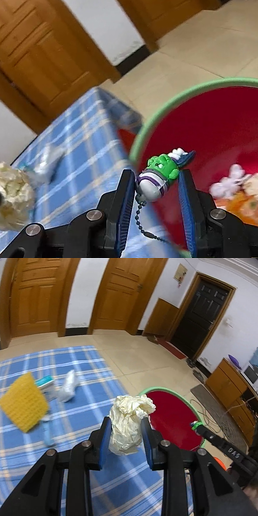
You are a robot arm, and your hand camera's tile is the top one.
**Question:** Measure the straight-line distance from the spot at <20, 174> to the spot at <172, 59>. Answer in m. Just the number.
**Answer:** 1.57

**Question:** Seen from the camera, which is farther off, the spot at <16, 32> or the spot at <71, 103>?
**Answer:** spot at <71, 103>

**Question:** Give the depth of the spot at <172, 59> relative to the camera. Answer in m. Just the number.
**Answer:** 1.56

**Question:** Camera-to-spot at <227, 46> range? Answer in m. Just the number.
**Answer:** 1.25

